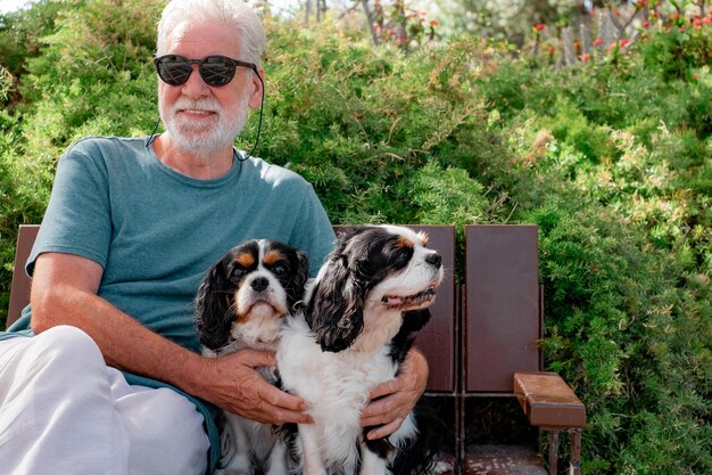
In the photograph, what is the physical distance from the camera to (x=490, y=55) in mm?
5812

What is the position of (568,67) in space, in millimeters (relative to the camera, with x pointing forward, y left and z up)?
(6859, -1761, 1407)

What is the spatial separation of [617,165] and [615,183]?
209 millimetres

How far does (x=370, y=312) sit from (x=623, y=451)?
64.5 inches

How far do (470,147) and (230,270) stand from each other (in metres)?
2.10

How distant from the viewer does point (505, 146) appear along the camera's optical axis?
4645 mm

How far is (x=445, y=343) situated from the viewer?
3.39m

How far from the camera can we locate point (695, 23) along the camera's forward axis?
21.1 ft

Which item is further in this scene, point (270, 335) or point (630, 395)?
point (630, 395)

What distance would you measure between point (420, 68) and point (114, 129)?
1792 millimetres

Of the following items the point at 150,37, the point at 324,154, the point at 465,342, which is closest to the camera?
the point at 465,342

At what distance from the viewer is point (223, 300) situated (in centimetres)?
284

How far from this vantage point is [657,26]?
7.09m

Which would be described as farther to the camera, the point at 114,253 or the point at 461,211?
the point at 461,211

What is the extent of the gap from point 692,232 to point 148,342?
356 centimetres

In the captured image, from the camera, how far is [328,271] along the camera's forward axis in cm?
261

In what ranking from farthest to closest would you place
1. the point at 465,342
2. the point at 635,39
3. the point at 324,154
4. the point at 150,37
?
the point at 635,39 → the point at 150,37 → the point at 324,154 → the point at 465,342

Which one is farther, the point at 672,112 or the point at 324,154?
the point at 672,112

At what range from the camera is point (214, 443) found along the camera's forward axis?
280cm

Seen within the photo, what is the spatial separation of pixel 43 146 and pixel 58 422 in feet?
8.78

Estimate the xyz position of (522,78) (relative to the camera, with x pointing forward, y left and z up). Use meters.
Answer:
(6.08, -1.23, 1.17)

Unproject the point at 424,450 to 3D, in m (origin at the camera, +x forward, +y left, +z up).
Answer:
(2.86, -0.24, -0.74)

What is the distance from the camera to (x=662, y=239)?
4.89 meters
